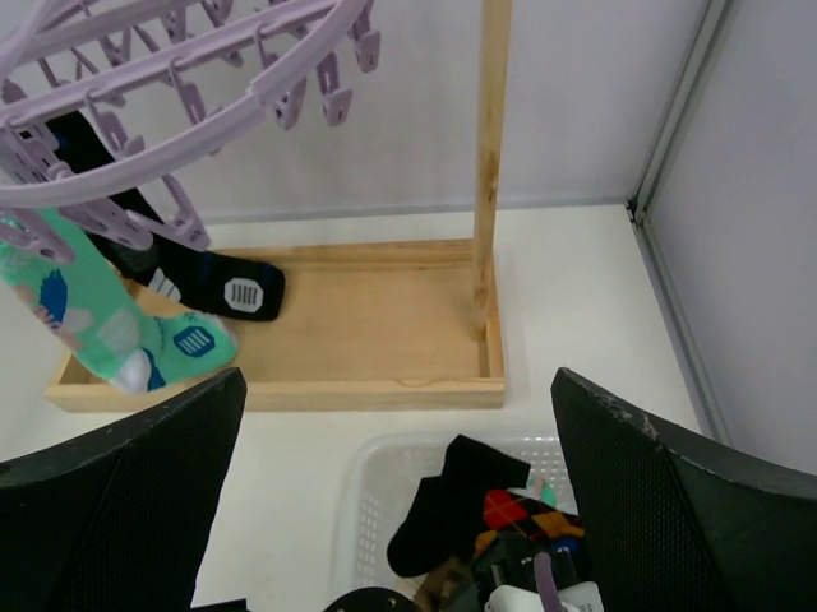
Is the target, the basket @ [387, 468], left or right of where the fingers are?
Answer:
That's left.
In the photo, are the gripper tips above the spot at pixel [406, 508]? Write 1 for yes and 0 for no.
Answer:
1.
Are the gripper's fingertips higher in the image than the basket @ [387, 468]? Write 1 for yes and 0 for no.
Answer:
1.
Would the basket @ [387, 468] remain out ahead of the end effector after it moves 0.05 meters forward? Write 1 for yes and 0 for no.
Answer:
1
